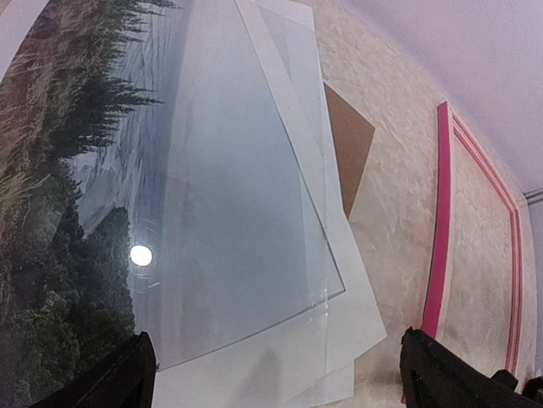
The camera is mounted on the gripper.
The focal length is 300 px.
Operator: What is the distance between the camera and the point at (457, 123)? No need to be exact. Reply in plain English.
Robot: From the lens, the point at (457, 123) is about 420 mm away.
Operator: What's farther from the viewpoint: the point at (311, 107) or the point at (54, 297)? Reply in plain English.
Robot: Measured from the camera, the farther of the point at (311, 107) and the point at (54, 297) is the point at (311, 107).
Operator: How far away does the point at (282, 53) sit from the point where this was shot? No need to be exact. Reply in plain English.
Robot: Seen from the camera, the point at (282, 53) lies at a depth of 257 mm.
Operator: Is the separation between the point at (47, 118) and the camera under 70 mm? Write 1 for yes and 0 for no.
Robot: 0
Operator: How far is it from the point at (282, 53) over to the point at (256, 15)? No need to be exact. Reply in plain English.
Robot: A string stretched from the point at (282, 53) to the point at (256, 15) would measure 52 mm.
